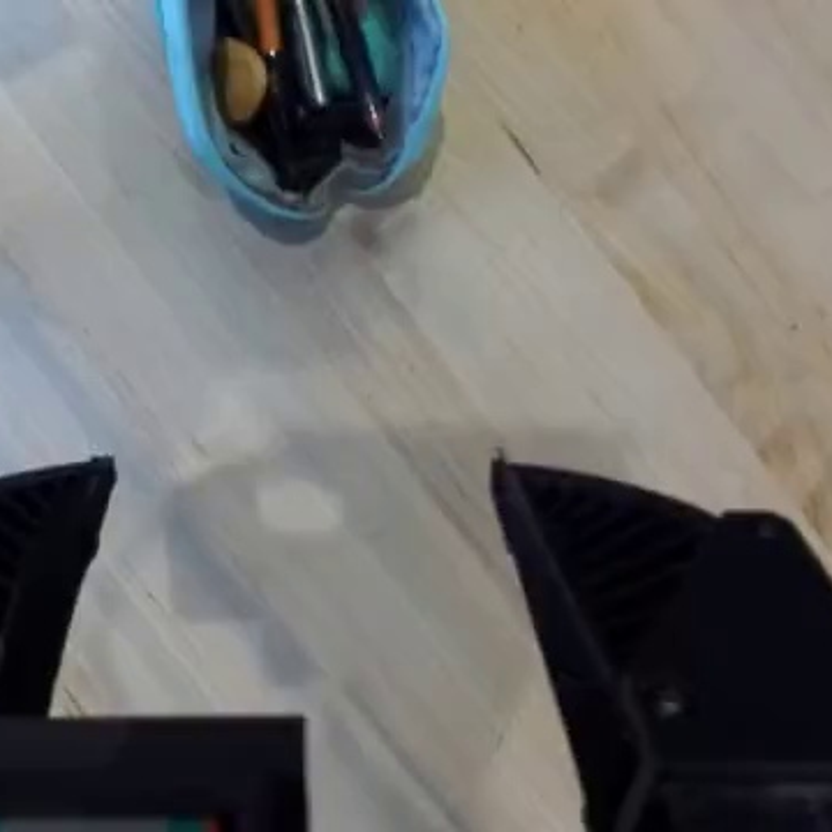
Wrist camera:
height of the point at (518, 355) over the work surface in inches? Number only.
0.0
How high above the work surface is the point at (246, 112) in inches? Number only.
1.2
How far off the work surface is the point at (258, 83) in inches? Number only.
1.4
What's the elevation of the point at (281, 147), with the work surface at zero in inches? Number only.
1.4
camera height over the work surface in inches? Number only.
16.1
